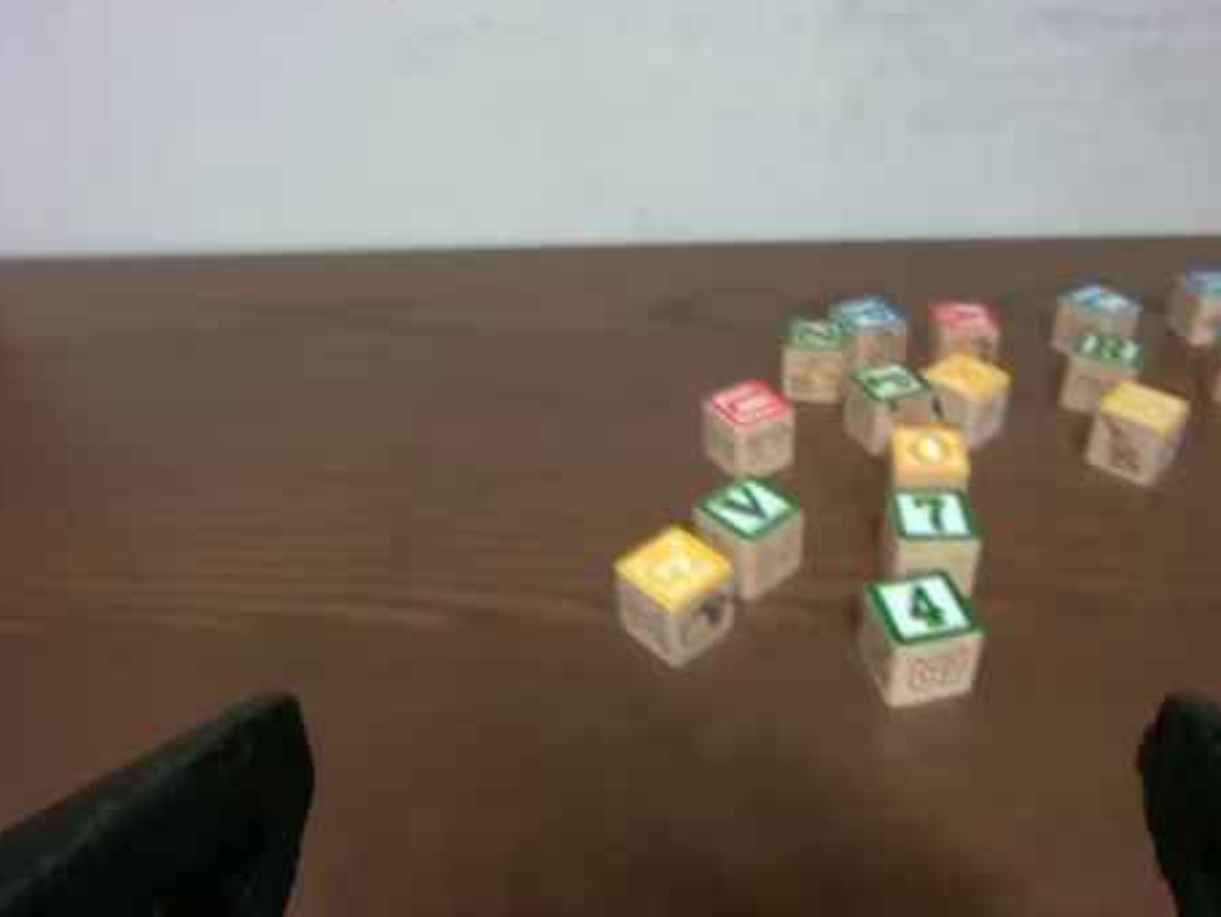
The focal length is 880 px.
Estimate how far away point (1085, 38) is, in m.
0.538
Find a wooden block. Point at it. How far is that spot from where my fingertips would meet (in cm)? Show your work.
Where the fingertips would meet: at (710, 742), depth ≈ 9.5 cm
Wooden block: at (673, 571), depth ≈ 30.1 cm
Forward = object depth − fingertip depth = 30.1 − 9.5 = 20.6 cm
Right of the fingertips ≈ -1.5 cm
Down from the fingertips ≈ 1.4 cm
Distance = √(forward² + right² + down²) = √(20.6² + (-1.5)² + 1.4²) = 20.7 cm
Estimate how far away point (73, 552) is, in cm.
36.0
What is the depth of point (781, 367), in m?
0.472
